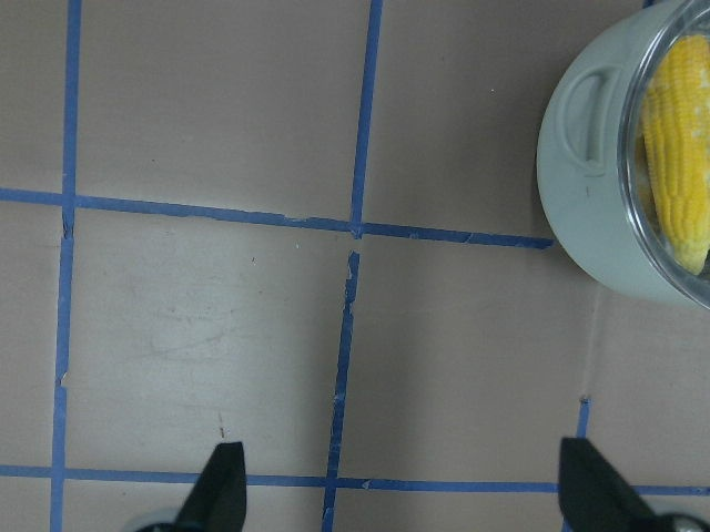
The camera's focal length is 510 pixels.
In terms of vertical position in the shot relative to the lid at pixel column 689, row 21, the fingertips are further down.
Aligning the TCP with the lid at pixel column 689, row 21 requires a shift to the right.
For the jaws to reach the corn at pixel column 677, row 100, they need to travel 22 centimeters to the right, 16 centimeters up and 24 centimeters forward.
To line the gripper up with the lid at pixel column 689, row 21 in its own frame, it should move 20 centimeters to the right and 20 centimeters up.
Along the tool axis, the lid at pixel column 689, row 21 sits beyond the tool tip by 19 centimeters.
